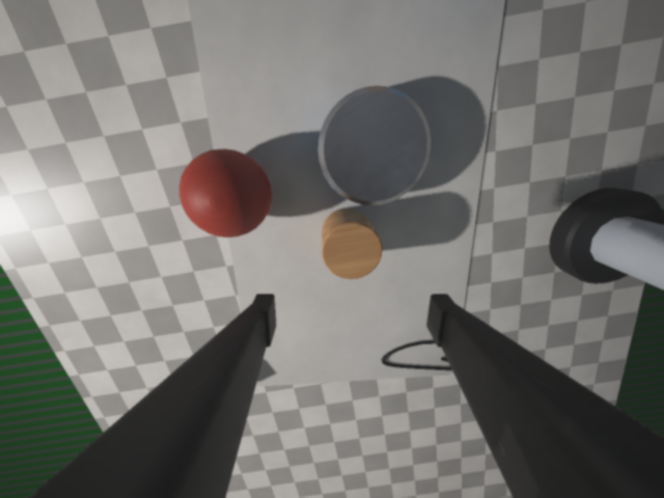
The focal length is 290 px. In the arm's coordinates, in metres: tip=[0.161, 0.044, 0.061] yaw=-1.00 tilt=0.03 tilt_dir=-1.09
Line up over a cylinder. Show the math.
Cylinder: at (350, 244)
Going straight down, the gripper lands at: (341, 253)
Gap right in the picture ≈ 0.007 m
Gap up in the picture ≈ 0.007 m
Picture right, in the arm's axes = (cos(yaw), sin(yaw)) = (cos(-1.00), sin(-1.00)) = (0.540, -0.841)
Picture up, in the arm's axes = (-sin(yaw), cos(yaw)) = (0.841, 0.540)
Move = gap right · picture right + gap up · picture up = 0.007 · (0.540, -0.841) + 0.007 · (0.841, 0.540) = (0.010, -0.002) m
Target = tip + move = (0.161, 0.044) + (0.010, -0.002) = (0.171, 0.042) m
Distance to move = √(0.010² + (-0.002)²) = 0.010 m
Lined up before the move (within 0.02 m)? 0.010 < 0.02, so yes
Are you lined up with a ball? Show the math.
Ball: at (225, 193)
Going straight down, the gripper lands at: (341, 253)
Gap right in the picture ≈ -0.078 m
Gap up in the picture ≈ 0.047 m
Picture right, in the arm's axes = (cos(yaw), sin(yaw)) = (cos(-1.00), sin(-1.00)) = (0.540, -0.841)
Picture up, in the arm's axes = (-sin(yaw), cos(yaw)) = (0.841, 0.540)
Move = gap right · picture right + gap up · picture up = -0.078 · (0.540, -0.841) + 0.047 · (0.841, 0.540) = (-0.003, 0.091) m
Target = tip + move = (0.161, 0.044) + (-0.003, 0.091) = (0.158, 0.135) m
Distance to move = √((-0.003)² + 0.091²) = 0.091 m
Lined up (within 0.02 m)? 0.091 ≥ 0.02, so no
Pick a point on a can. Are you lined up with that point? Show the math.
Can: at (374, 145)
Going straight down, the gripper lands at: (341, 253)
Gap right in the picture ≈ 0.024 m
Gap up in the picture ≈ 0.078 m
Picture right, in the arm's axes = (cos(yaw), sin(yaw)) = (cos(-1.00), sin(-1.00)) = (0.540, -0.841)
Picture up, in the arm's axes = (-sin(yaw), cos(yaw)) = (0.841, 0.540)
Move = gap right · picture right + gap up · picture up = 0.024 · (0.540, -0.841) + 0.078 · (0.841, 0.540) = (0.079, 0.022) m
Target = tip + move = (0.161, 0.044) + (0.079, 0.022) = (0.240, 0.066) m
Distance to move = √(0.079² + 0.022²) = 0.082 m
Lined up (within 0.02 m)? 0.082 ≥ 0.02, so no
